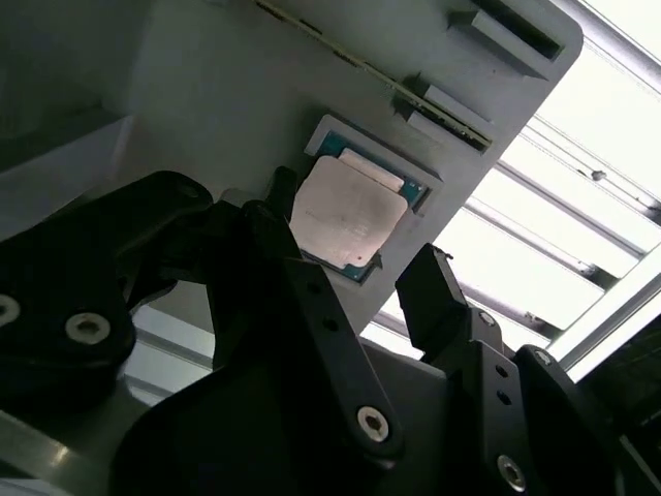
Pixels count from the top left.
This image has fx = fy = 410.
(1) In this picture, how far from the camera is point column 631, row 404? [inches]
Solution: 55.5 inches
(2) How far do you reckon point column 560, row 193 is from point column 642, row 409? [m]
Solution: 1.643 meters
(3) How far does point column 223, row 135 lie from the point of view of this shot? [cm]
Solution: 17.1 centimeters
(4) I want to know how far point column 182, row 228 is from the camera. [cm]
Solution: 9.9 centimeters
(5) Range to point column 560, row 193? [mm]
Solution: 189 millimeters
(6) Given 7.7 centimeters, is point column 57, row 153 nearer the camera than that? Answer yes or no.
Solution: no
